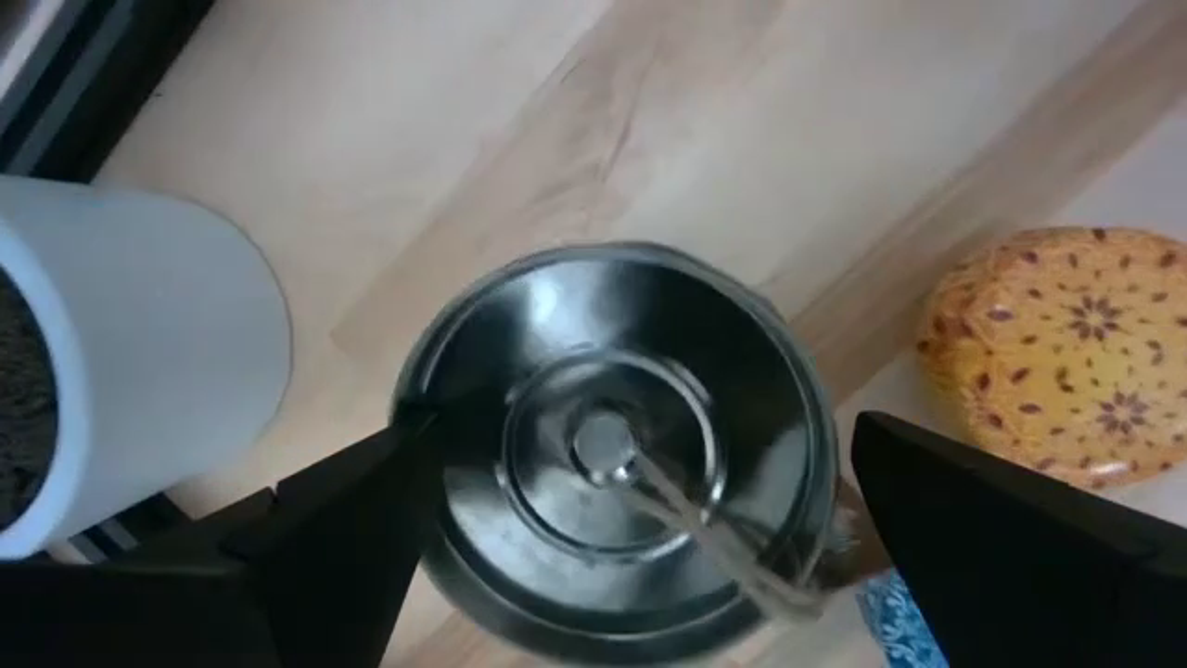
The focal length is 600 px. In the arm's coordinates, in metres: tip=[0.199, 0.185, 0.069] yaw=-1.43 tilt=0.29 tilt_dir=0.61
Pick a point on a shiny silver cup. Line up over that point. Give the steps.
Shiny silver cup: at (614, 446)
Going straight down, the gripper lands at: (653, 446)
Offset right in the picture ≈ -0.006 m
Offset up in the picture ≈ 0.004 m
Picture right, in the arm's axes = (cos(yaw), sin(yaw)) = (cos(-1.43), sin(-1.43)) = (0.140, -0.990)
Picture up, in the arm's axes = (-sin(yaw), cos(yaw)) = (0.990, 0.140)
Move = offset right × picture right + offset up × picture up = -0.006 × (0.140, -0.990) + 0.004 × (0.990, 0.140) = (0.003, 0.006) m
Target = tip + move = (0.199, 0.185) + (0.003, 0.006) = (0.202, 0.191) m
Distance to move = √(0.003² + 0.006²) = 0.007 m
Lined up to begin with (within 0.02 m)? 0.007 < 0.02, so yes
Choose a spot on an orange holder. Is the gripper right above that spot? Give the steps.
Orange holder: at (1067, 355)
Going straight down, the gripper lands at: (653, 446)
Offset right in the picture ≈ 0.091 m
Offset up in the picture ≈ 0.013 m
Picture right, in the arm's axes = (cos(yaw), sin(yaw)) = (cos(-1.43), sin(-1.43)) = (0.140, -0.990)
Picture up, in the arm's axes = (-sin(yaw), cos(yaw)) = (0.990, 0.140)
Move = offset right × picture right + offset up × picture up = 0.091 × (0.140, -0.990) + 0.013 × (0.990, 0.140) = (0.026, -0.088) m
Target = tip + move = (0.199, 0.185) + (0.026, -0.088) = (0.225, 0.097) m
Distance to move = √(0.026² + (-0.088)²) = 0.092 m
Lined up (within 0.02 m)? 0.092 ≥ 0.02, so no
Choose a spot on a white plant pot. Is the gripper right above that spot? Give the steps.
White plant pot: at (130, 372)
Going straight down, the gripper lands at: (653, 446)
Offset right in the picture ≈ -0.117 m
Offset up in the picture ≈ 0.011 m
Picture right, in the arm's axes = (cos(yaw), sin(yaw)) = (cos(-1.43), sin(-1.43)) = (0.140, -0.990)
Picture up, in the arm's axes = (-sin(yaw), cos(yaw)) = (0.990, 0.140)
Move = offset right × picture right + offset up × picture up = -0.117 × (0.140, -0.990) + 0.011 × (0.990, 0.140) = (-0.005, 0.117) m
Target = tip + move = (0.199, 0.185) + (-0.005, 0.117) = (0.194, 0.302) m
Distance to move = √((-0.005)² + 0.117²) = 0.117 m
Lined up (within 0.02 m)? 0.117 ≥ 0.02, so no
